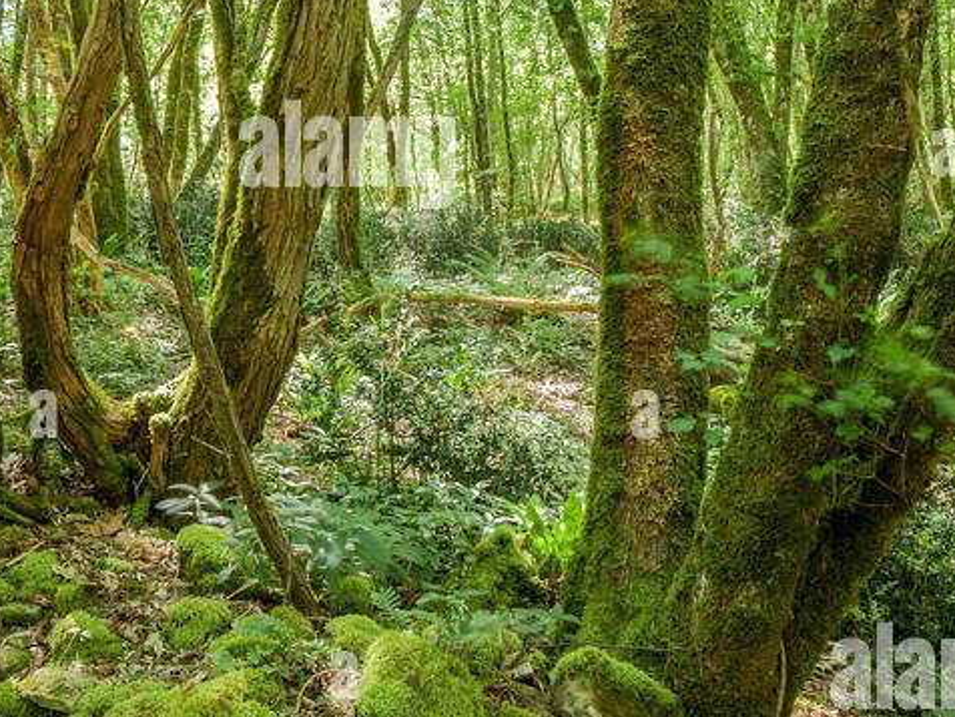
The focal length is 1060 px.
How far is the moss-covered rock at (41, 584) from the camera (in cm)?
401.6
